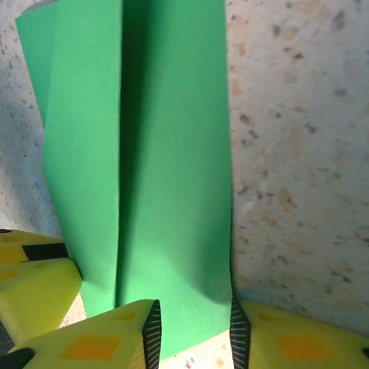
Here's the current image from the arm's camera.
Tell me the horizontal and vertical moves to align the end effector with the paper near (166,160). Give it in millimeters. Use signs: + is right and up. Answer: -8, 41
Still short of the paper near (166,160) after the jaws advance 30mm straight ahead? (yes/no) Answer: No
